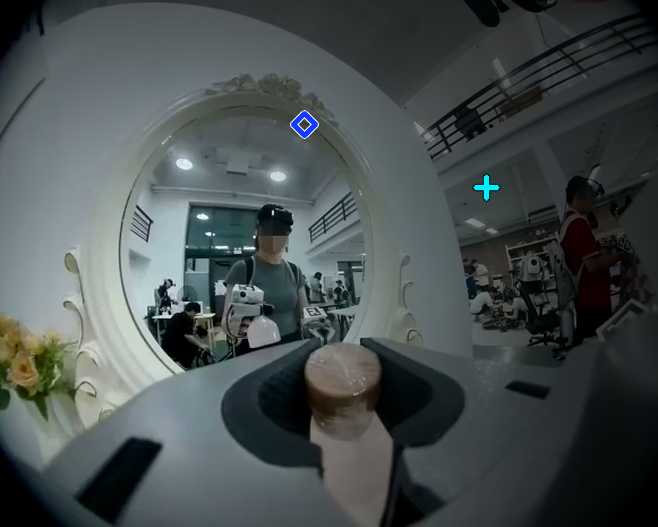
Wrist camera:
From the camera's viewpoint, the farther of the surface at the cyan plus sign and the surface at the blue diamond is the surface at the cyan plus sign.
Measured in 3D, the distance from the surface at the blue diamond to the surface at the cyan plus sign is 3.431 m.
